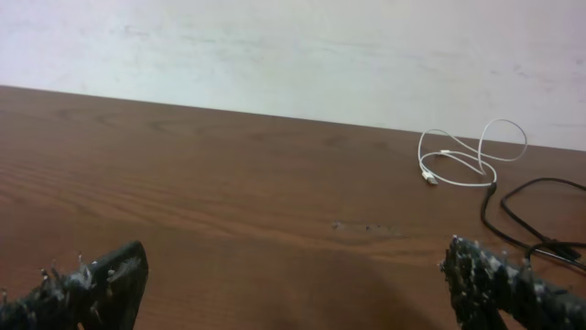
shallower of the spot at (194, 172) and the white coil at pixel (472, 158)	the spot at (194, 172)
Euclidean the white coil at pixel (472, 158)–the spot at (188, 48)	57.3 cm
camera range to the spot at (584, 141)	56.6 cm
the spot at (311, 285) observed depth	28.7 cm
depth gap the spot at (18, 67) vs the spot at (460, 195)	24.4 cm
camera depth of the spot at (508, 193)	43.2 cm
